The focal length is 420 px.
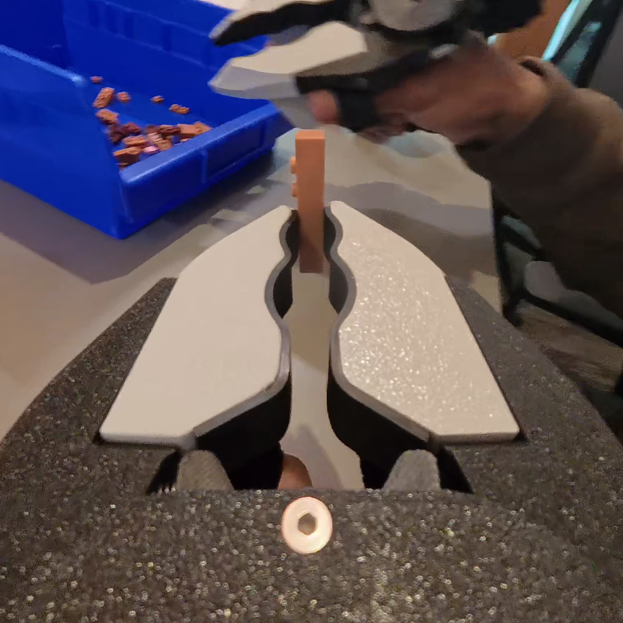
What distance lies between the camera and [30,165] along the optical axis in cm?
23.5

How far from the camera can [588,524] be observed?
0.193 ft

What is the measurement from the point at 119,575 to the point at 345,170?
35.5 centimetres

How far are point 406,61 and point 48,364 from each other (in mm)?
221

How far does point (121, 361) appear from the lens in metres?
0.078

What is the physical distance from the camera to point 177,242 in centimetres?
26.1

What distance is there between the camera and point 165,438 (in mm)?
68

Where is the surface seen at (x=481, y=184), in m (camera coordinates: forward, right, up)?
(0.392, 0.165, 0.127)

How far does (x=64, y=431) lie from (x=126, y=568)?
0.084 feet

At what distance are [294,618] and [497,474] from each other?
3.2 cm

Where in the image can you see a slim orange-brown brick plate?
(309, 189)

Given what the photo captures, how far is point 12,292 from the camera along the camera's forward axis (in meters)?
0.214

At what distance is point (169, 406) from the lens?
0.234 feet

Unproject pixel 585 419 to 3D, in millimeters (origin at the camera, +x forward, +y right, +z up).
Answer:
(69, 43, -16)

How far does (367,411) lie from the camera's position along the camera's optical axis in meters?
0.072
